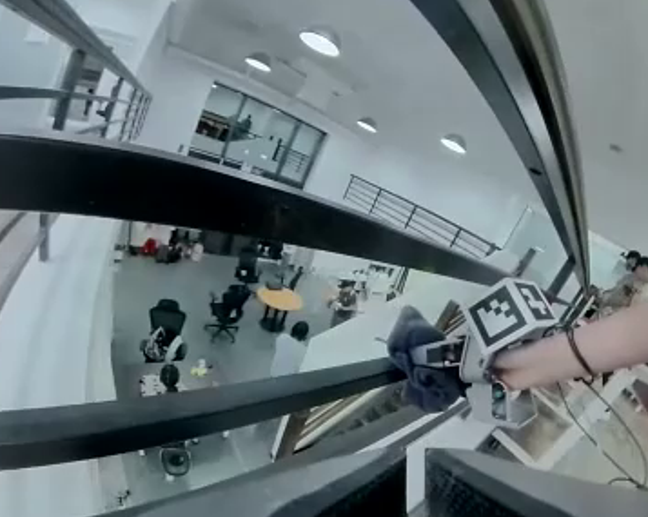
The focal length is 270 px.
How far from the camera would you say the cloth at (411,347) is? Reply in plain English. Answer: The z-distance from the camera to the cloth at (411,347) is 1.2 feet.
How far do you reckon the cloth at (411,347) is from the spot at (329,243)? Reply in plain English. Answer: The distance of the cloth at (411,347) from the spot at (329,243) is about 0.8 feet.
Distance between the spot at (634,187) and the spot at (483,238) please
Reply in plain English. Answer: The direct distance between the spot at (634,187) and the spot at (483,238) works out to 11.8 feet.
